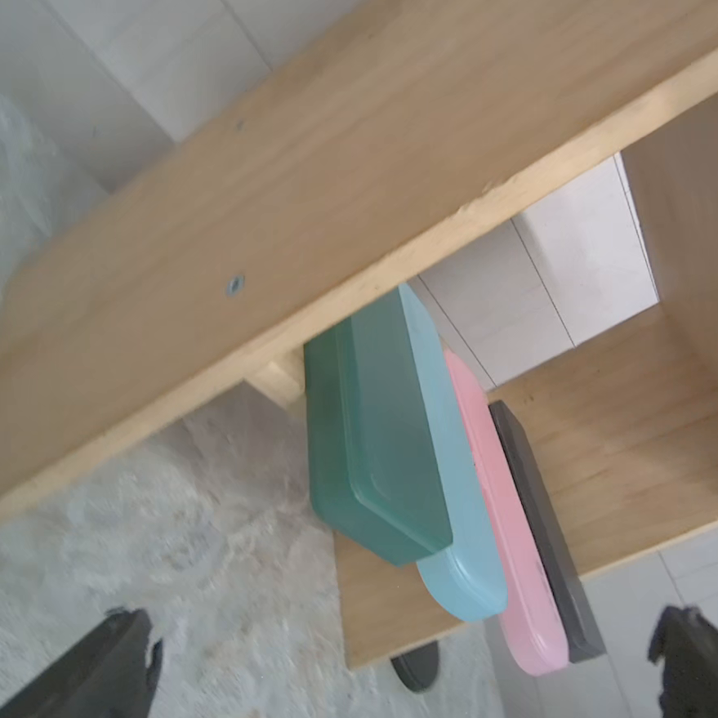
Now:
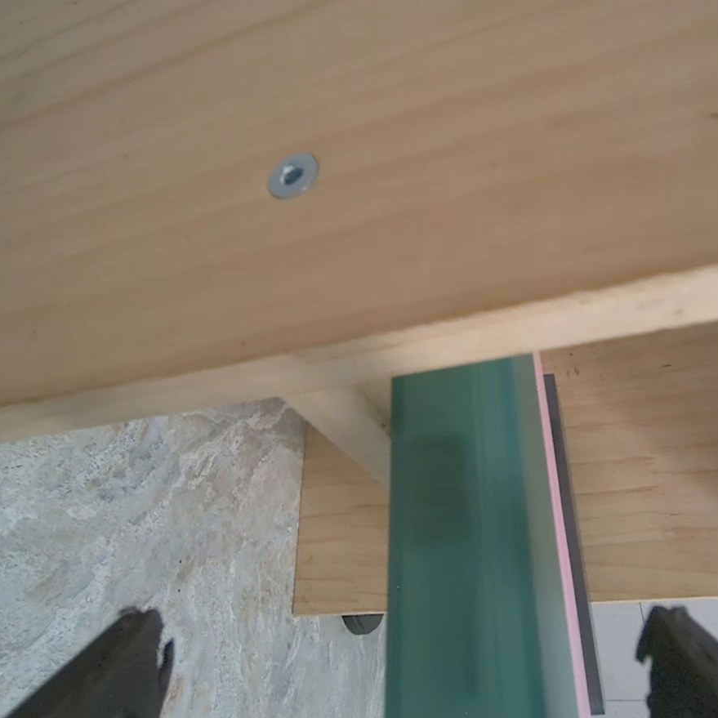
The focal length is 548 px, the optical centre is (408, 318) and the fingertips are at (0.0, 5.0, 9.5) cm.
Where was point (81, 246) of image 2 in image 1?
[146, 346]
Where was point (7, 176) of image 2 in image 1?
[101, 332]
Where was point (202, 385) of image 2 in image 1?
[207, 380]
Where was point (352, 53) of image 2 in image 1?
[253, 227]
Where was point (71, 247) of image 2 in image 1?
[141, 349]
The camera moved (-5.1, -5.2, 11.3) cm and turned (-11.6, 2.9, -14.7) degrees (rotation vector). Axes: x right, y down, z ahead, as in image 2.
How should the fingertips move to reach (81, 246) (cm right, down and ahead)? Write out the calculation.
Same point in image 1: (146, 346)
Lens distortion: small, but non-square pixels can throw off triangulation
Depth by eye ≈ 11.3 cm
Right of the camera = (x − centre x) × depth / focal length = (81 − 408) × 11.3 / 548 = -6.7 cm
Down from the camera = (y − centre y) × depth / focal length = (246 − 318) × 11.3 / 548 = -1.5 cm
From the fingertips = (right, down, depth) − fingertips = (-6.7, -1.5, 11.3) − (0.0, 5.0, 9.5) = (-6.7, -6.5, 1.8) cm
Between the fingers? no
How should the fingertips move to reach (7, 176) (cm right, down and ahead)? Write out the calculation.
Same point in image 1: (101, 332)
Lens distortion: small
With the camera's turn undone = (101, 332) rotated by (11.6, -2.9, 14.7) degrees = (75, 132)
Disparity in x = 75 − 7 = 68 px
Pixels from centre = 75 − 408 = -333 px
Depth = (focal length × move right − pixels from centre × move ahead) / disparity = (548 × (-5.1) − (-333) × 11.3) / 68 = (-2794.8 − (-3762.9)) / 68 = 968.1 / 68 = 14.2 cm
Right of the camera ≈ -10.3 cm
Down from the camera ≈ -3.5 cm
From the fingertips = (right, down, depth) − fingertips = (-10.3, -3.5, 14.2) − (0.0, 5.0, 9.5) = (-10.3, -8.5, 4.7) cm
Between the fingers? no
